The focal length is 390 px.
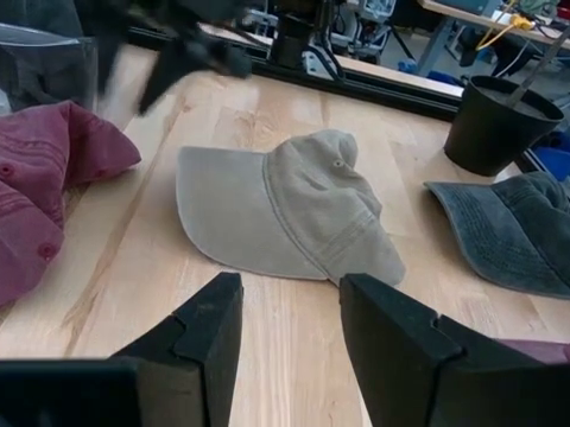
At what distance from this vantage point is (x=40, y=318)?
0.232m

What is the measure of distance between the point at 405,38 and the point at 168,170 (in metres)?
3.817

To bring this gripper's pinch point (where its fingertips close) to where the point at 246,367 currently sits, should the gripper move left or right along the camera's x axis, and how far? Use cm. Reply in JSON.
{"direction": "left", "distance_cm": 2.7}

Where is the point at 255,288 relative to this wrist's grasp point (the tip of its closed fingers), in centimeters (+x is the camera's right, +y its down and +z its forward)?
(-2.5, 3.9, 18.9)

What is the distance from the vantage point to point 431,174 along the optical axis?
1.671ft

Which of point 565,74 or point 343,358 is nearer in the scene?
point 343,358

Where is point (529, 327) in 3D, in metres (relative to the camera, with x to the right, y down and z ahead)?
(0.212, 0.100, 0.351)

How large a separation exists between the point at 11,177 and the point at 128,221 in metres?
0.098

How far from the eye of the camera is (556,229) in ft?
1.279

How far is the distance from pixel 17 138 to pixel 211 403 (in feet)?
0.861

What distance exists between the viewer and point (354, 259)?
308 millimetres

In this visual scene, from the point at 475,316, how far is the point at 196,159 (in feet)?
0.907

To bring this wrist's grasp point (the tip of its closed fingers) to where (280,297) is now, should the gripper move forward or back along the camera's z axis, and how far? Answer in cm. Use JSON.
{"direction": "forward", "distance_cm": 19.0}

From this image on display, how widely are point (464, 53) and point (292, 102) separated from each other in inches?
139.35

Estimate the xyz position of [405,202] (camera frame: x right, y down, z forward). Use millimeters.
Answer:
(134, -13, 444)

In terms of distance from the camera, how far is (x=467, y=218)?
39.2 cm

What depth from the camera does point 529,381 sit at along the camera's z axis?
0.045 m

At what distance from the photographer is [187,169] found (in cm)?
31.8

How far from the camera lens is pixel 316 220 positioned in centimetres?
31.0

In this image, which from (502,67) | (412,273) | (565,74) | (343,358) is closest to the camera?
(343,358)

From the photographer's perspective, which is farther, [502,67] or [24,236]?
[502,67]

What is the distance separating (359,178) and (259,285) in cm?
14.4

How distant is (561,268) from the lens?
38.8 centimetres

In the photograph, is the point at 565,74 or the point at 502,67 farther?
the point at 565,74

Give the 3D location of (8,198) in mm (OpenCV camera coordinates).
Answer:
(-170, -9, 222)

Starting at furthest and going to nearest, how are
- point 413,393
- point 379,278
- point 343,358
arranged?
point 379,278, point 343,358, point 413,393

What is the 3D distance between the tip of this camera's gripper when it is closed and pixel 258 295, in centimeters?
19.2
